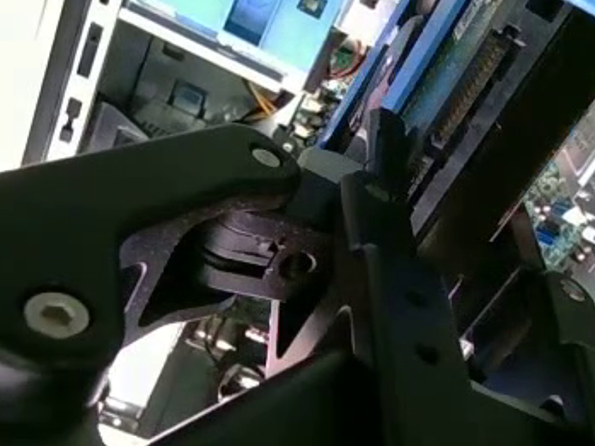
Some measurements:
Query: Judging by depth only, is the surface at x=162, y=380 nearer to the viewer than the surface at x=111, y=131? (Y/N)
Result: N
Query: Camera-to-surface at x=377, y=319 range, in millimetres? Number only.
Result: 85
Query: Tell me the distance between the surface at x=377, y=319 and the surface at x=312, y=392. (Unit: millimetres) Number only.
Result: 13
